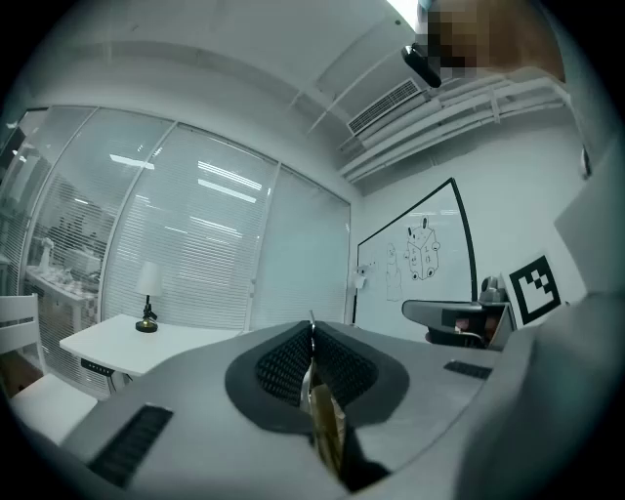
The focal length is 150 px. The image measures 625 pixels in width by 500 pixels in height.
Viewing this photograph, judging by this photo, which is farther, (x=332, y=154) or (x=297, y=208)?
(x=332, y=154)

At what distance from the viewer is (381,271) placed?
3.649ft

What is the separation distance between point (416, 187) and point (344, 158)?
45.94 inches

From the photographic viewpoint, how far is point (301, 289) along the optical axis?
133.4cm

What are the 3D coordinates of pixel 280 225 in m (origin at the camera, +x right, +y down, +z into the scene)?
(-0.288, -0.217, 1.305)

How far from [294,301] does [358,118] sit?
210.1cm

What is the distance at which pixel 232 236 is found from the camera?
1.04 meters

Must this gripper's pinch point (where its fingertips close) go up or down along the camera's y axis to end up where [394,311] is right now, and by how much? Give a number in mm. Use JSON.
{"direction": "down", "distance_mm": 363}

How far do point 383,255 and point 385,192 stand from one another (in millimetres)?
1292

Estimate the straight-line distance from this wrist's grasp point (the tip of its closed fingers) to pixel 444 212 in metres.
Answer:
0.85

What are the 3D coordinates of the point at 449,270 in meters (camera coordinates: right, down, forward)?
(0.636, 0.102, 0.536)

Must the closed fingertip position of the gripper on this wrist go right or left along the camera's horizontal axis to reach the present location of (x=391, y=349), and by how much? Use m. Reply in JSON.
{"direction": "right", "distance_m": 0.030}

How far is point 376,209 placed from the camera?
200.1 centimetres

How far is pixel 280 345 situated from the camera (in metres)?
0.07

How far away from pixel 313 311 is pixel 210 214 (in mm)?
1236

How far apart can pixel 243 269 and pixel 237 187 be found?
67.7 cm

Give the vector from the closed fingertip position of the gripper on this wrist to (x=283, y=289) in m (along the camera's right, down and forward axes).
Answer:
(-0.257, 0.295, 1.121)

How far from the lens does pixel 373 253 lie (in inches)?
50.44

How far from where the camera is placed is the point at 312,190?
5.263ft

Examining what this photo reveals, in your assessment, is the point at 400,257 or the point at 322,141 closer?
the point at 400,257

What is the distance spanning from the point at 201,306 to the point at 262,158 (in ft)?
4.48

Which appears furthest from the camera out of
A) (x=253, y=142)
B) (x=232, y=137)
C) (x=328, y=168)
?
(x=328, y=168)

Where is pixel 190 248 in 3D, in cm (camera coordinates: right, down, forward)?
(-83.5, -0.4, 84.7)

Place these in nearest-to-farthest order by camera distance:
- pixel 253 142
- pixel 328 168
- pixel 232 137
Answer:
pixel 232 137 → pixel 253 142 → pixel 328 168

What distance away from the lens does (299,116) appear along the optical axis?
63.49 inches

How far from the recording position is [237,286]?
3.324 feet

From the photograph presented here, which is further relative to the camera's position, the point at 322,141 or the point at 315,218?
the point at 322,141
